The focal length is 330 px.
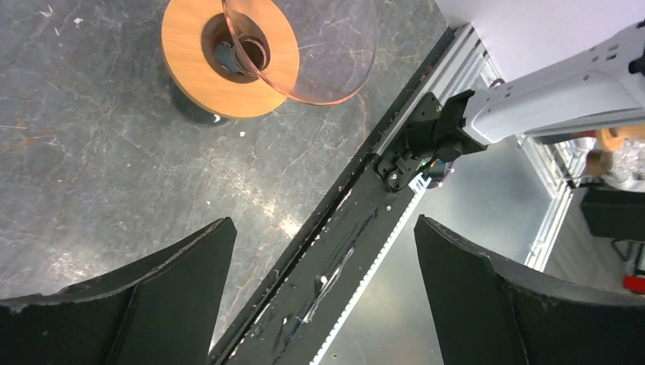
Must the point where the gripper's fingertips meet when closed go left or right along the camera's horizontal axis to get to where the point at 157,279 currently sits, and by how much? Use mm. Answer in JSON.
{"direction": "left", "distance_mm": 41}

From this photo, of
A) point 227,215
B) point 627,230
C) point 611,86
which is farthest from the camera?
point 627,230

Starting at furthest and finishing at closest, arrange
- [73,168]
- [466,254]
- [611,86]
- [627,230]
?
1. [627,230]
2. [73,168]
3. [611,86]
4. [466,254]

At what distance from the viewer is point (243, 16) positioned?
28.0cm

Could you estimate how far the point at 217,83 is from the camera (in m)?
0.276

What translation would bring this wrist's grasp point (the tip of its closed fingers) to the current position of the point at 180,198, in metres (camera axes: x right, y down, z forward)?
(-0.174, -0.001, 0.242)

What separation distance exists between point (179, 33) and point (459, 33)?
60.6 centimetres

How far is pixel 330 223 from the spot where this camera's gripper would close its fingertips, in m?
0.355

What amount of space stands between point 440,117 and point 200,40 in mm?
350

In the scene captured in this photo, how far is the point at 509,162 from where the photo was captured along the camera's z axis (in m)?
0.755

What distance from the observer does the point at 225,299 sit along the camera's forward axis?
419mm

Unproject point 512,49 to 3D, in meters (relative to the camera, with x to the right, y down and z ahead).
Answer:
(0.384, -0.279, 0.677)

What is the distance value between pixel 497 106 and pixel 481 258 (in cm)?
36.0

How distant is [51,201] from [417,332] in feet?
1.889

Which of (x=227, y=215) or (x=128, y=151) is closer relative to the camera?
(x=128, y=151)

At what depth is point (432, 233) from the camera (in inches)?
4.95

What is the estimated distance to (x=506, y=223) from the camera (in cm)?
74.8

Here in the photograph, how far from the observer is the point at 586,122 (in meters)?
0.691

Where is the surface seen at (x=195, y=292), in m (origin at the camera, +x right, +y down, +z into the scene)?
(-0.042, 0.035, 0.104)

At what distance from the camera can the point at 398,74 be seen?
579 millimetres

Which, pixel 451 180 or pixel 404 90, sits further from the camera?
pixel 451 180

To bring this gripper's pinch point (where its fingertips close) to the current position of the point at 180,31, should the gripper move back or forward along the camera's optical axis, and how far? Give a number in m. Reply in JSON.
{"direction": "forward", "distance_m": 0.112}

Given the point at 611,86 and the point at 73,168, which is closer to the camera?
the point at 611,86

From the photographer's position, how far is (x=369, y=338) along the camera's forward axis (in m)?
0.537

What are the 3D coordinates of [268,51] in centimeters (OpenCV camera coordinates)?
(-5.4, -12.0, 29.8)

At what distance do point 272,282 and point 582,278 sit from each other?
332.1 centimetres

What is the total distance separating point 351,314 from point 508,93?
383 millimetres
